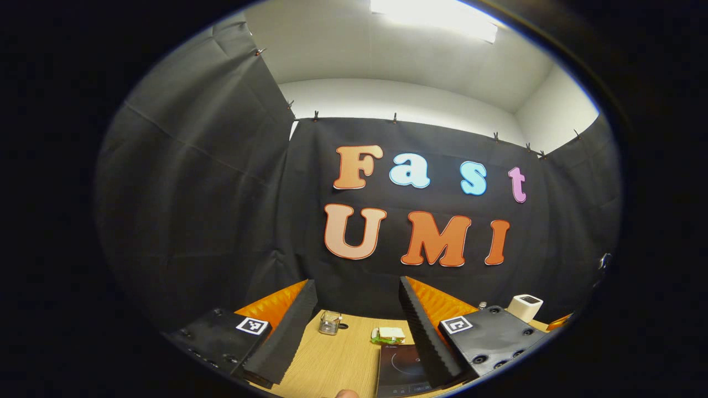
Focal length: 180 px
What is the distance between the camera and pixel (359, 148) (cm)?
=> Looks like 100.5 centimeters.
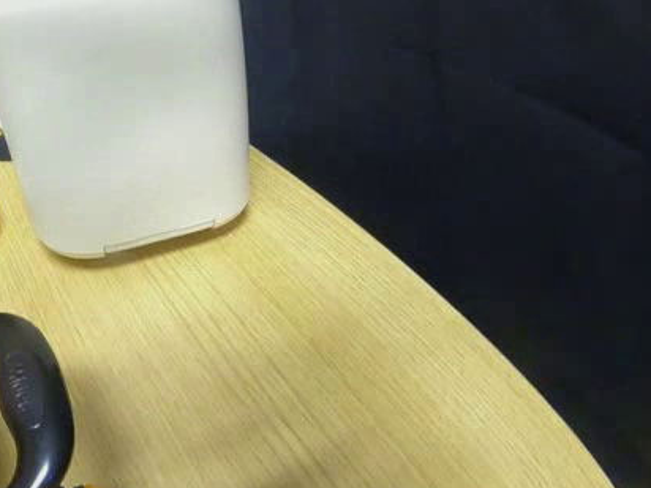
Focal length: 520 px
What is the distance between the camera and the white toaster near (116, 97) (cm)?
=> Looks like 17.9 centimeters.
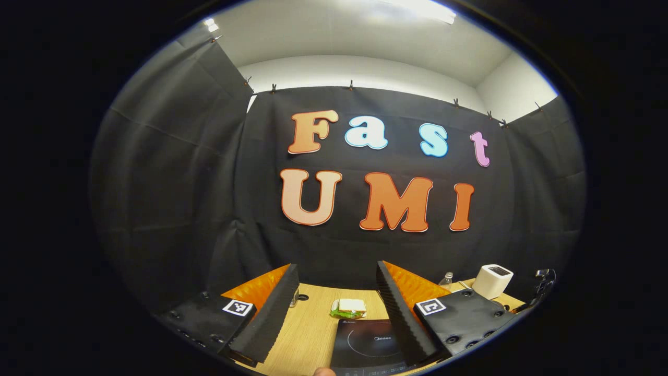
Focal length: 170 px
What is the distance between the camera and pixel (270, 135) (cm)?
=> Looks like 88.5 centimeters.
